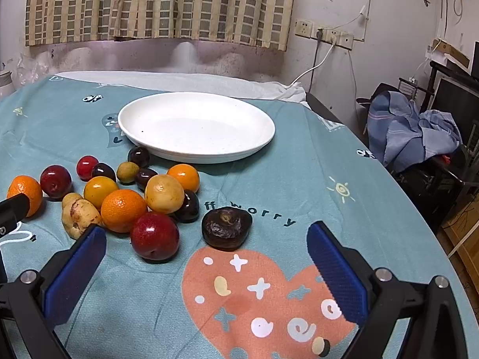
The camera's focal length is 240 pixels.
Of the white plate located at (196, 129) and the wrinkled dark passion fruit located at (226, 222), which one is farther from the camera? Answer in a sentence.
For the wrinkled dark passion fruit located at (226, 222) versus the white plate located at (196, 129), the deeper object is the white plate.
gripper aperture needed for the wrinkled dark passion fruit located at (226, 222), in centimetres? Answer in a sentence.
In reality, the wrinkled dark passion fruit located at (226, 222) is 4.4 cm wide.
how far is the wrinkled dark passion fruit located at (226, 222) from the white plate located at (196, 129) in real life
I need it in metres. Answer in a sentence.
The straight-line distance between the white plate located at (196, 129) and the wrinkled dark passion fruit located at (226, 222) is 0.233 m.
